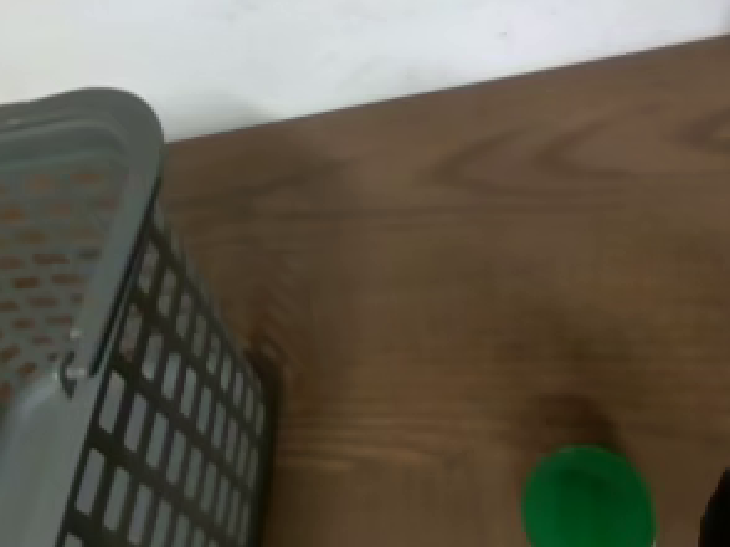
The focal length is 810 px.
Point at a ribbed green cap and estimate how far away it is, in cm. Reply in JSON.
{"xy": [587, 496], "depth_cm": 41.5}
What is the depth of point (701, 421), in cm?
49.6
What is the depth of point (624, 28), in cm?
67.4
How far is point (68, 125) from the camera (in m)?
0.43
